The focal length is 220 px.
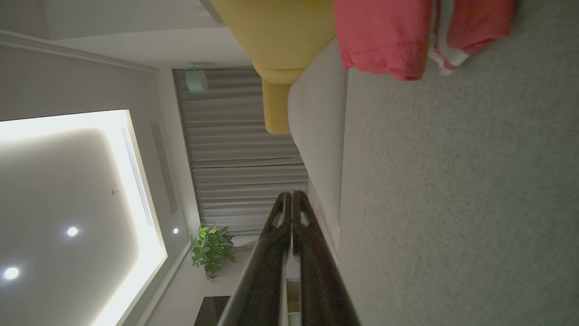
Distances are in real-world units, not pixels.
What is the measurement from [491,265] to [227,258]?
376.6 centimetres

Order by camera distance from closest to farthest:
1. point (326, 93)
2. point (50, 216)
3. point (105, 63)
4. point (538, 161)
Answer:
point (538, 161) → point (326, 93) → point (50, 216) → point (105, 63)

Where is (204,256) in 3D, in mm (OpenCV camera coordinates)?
(-1303, 1140, 3381)

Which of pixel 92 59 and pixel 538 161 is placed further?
pixel 92 59

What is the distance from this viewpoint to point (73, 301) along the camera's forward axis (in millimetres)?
2024

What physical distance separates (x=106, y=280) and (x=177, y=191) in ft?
5.855

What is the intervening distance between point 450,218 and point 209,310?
126.84 inches

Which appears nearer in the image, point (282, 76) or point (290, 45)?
point (290, 45)

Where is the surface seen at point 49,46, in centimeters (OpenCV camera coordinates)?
(-186.7, -104.5, 160.9)

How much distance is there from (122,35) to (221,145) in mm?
2269

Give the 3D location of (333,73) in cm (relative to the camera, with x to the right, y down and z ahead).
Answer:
(10.9, -27.2, 56.2)

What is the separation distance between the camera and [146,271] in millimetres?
3155

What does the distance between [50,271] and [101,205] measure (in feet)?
2.653

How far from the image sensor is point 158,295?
3024 mm

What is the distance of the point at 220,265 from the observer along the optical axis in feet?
11.683

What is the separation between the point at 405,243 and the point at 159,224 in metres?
3.881

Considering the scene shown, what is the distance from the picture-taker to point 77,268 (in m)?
2.108

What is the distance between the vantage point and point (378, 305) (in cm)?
25.6

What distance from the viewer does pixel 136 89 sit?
2.902 meters

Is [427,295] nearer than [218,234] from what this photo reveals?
Yes

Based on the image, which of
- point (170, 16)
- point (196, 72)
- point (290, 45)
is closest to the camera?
point (290, 45)

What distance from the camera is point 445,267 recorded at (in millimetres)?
152

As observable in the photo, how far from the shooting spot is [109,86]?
241.8cm
